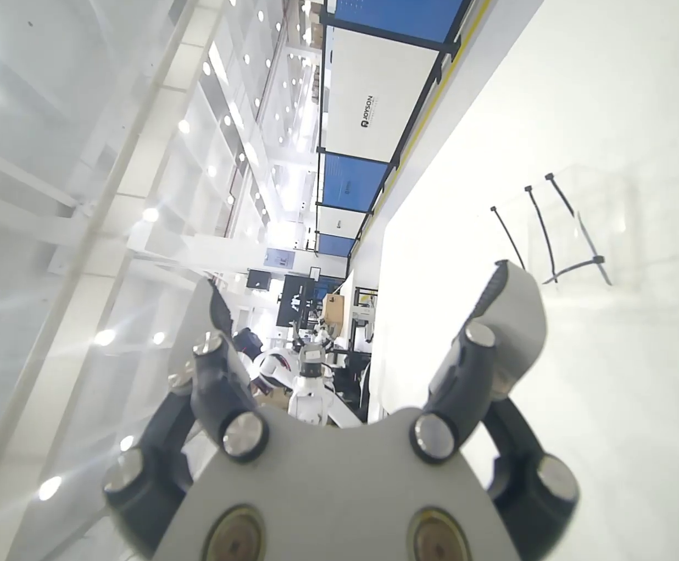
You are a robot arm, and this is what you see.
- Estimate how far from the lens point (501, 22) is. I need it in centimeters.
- Estimated at 134.2 cm.
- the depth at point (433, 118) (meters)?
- 2.147 m.
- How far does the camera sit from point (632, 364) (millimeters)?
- 163 mm.
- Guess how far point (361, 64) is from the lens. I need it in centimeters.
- The camera is 208.0 cm from point (361, 64).
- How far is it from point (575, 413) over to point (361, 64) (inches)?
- Around 109.4 in.
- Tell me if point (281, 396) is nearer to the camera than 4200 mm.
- yes
